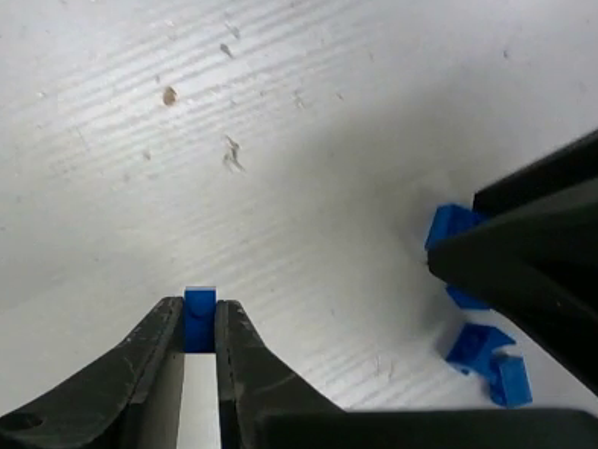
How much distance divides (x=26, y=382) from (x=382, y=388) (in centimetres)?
11.3

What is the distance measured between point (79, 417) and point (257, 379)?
29 millimetres

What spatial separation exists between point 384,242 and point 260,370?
0.379 feet

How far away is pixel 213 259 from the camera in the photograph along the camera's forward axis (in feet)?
0.609

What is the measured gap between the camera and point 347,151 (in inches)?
8.02

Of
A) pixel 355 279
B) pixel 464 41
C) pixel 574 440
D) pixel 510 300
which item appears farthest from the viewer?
pixel 464 41

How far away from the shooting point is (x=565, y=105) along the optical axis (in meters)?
0.233

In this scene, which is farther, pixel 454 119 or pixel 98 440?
pixel 454 119

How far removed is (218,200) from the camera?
0.188 m

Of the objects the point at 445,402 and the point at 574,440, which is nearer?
the point at 574,440

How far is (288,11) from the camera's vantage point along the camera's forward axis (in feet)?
0.661

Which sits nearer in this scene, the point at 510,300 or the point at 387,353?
the point at 510,300

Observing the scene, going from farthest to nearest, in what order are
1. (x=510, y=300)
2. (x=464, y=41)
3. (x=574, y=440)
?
(x=464, y=41) → (x=510, y=300) → (x=574, y=440)

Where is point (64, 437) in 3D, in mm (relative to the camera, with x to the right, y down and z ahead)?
(-26, 24, 63)

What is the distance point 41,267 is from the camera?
16.9 centimetres

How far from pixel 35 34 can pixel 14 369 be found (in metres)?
0.101

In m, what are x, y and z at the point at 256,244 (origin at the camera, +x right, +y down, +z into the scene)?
(-0.014, 0.006, 0.191)

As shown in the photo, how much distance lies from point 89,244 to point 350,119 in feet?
0.313

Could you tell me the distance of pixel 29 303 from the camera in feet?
0.548

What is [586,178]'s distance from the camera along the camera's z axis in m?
0.176

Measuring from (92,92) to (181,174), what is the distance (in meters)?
0.037

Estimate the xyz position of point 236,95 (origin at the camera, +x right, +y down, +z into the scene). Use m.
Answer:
(-0.020, -0.042, 0.193)

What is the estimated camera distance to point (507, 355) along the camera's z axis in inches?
8.37
